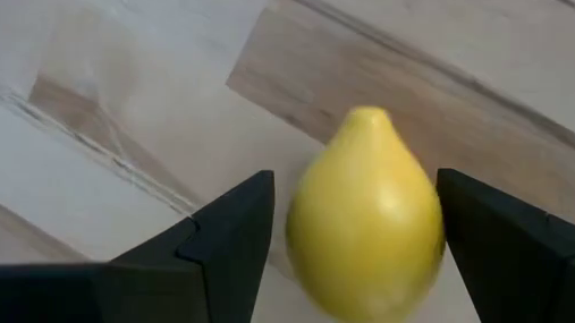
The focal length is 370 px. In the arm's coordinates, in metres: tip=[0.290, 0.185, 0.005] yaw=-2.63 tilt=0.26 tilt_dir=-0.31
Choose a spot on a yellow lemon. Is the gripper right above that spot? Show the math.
Yellow lemon: at (363, 219)
Spot straight below the gripper: (362, 182)
Gap right in the picture ≈ 0.002 m
Gap up in the picture ≈ -0.003 m
Picture right, in the arm's axes = (cos(yaw), sin(yaw)) = (cos(-2.63), sin(-2.63)) = (-0.872, -0.490)
Picture up, in the arm's axes = (-sin(yaw), cos(yaw)) = (0.490, -0.872)
Move = gap right * picture right + gap up * picture up = 0.002 * (-0.872, -0.490) + (-0.003) * (0.490, -0.872) = (-0.003, 0.002) m
Goal = tip + move = (0.290, 0.185) + (-0.003, 0.002) = (0.287, 0.187) m
Length of the move = sqrt((-0.003)^2 + 0.002^2) = 0.004 m
Lined up (within 0.02 m)? 0.004 < 0.02, so yes
